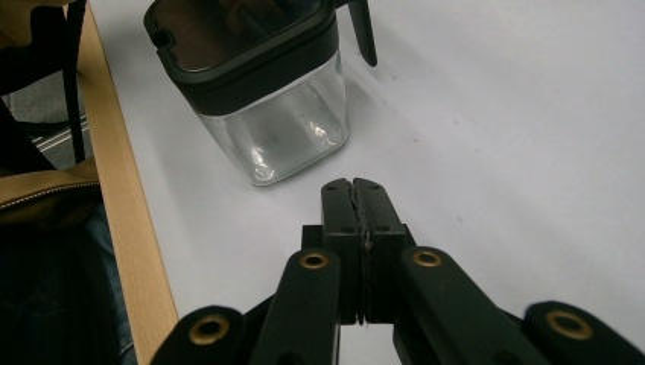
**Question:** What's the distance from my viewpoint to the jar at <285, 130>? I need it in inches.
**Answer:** I'd say 6.4 inches.

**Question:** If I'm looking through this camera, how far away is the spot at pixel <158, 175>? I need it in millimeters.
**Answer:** The depth is 214 millimeters.

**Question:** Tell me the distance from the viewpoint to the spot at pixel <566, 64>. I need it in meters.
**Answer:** Roughly 0.207 meters.

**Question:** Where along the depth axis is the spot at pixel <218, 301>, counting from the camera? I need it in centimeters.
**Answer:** Estimated at 16.7 centimeters.

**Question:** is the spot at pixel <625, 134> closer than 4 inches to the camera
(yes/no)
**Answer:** no

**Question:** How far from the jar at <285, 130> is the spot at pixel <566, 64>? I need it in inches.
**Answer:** Just about 7.3 inches.

